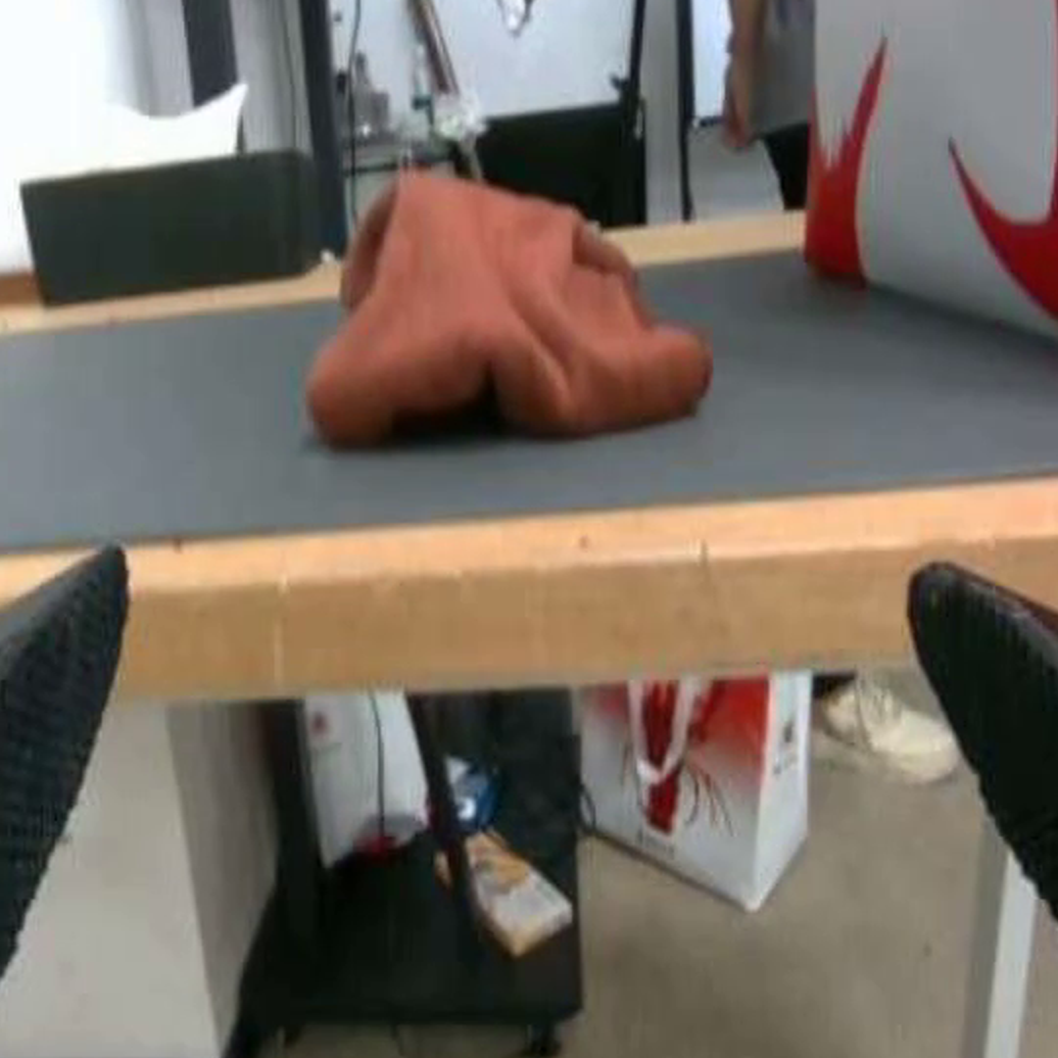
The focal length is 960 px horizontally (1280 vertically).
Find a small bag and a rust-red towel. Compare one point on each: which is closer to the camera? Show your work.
Small bag: at (696, 774), depth ≈ 136.9 cm
Rust-red towel: at (500, 314), depth ≈ 30.1 cm
Depths: 30.1 < 136.9
Closer: rust-red towel
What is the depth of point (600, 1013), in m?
1.240
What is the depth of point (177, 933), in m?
1.136
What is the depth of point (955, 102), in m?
0.353
